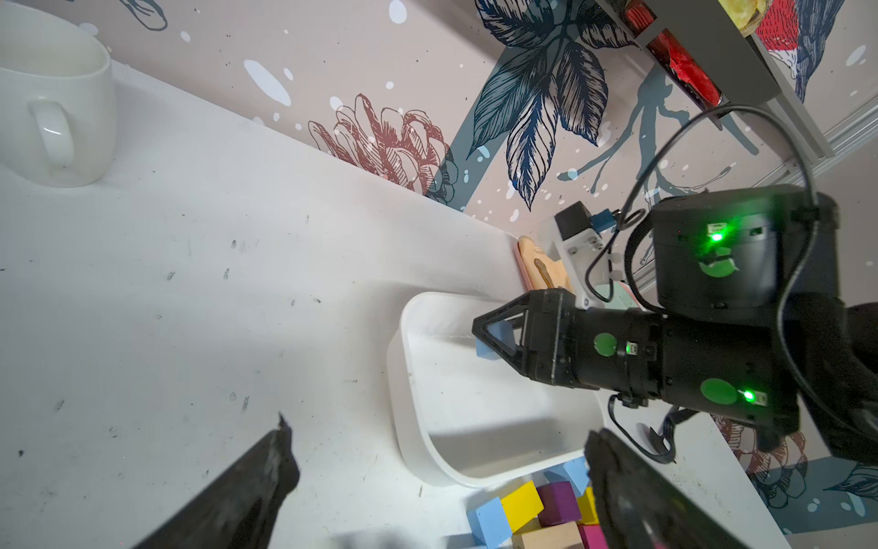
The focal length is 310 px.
| jaw tips to the blue cube seen at (489, 523) forward along the gripper's pointing direction | 8 centimetres. |
| shift to point the gripper at the blue cube seen at (489, 523) | 4 centimetres to the right; 21 centimetres down. |
| tool tip to the white dish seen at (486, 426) | 27 centimetres. |
